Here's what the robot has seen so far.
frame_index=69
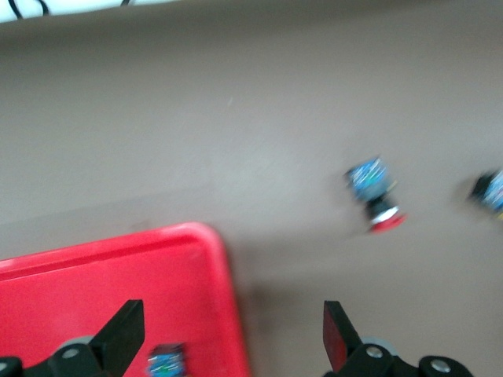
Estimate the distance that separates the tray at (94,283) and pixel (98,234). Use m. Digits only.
0.056
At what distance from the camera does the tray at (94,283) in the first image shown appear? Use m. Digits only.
0.346
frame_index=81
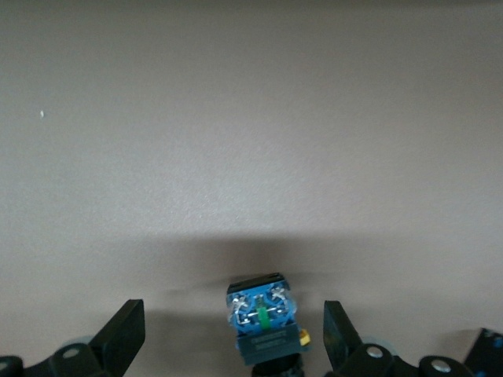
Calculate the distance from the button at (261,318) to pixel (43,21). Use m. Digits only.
0.229
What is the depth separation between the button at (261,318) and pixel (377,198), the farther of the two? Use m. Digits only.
0.029
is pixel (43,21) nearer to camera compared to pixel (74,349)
Nope.
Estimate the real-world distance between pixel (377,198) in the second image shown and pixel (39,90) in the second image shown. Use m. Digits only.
0.224
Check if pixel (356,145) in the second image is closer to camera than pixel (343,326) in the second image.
Nope.
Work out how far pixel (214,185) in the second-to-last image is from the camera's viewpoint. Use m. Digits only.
0.351
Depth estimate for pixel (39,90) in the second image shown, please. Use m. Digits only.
0.191
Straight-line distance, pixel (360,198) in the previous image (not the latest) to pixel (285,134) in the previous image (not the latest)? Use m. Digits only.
0.113
